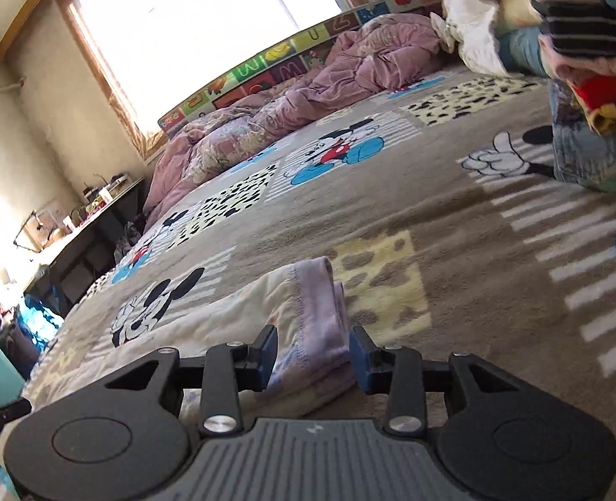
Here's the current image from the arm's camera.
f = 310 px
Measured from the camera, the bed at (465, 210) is 24.8 centimeters away.
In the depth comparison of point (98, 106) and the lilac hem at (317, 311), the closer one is the lilac hem at (317, 311).
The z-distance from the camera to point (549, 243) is 16.7 centimeters.
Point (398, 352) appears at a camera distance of 9.0 centimeters.
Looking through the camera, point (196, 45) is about 135.4 centimeters away.
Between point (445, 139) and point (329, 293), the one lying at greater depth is point (445, 139).
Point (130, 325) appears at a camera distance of 41.0 centimeters.
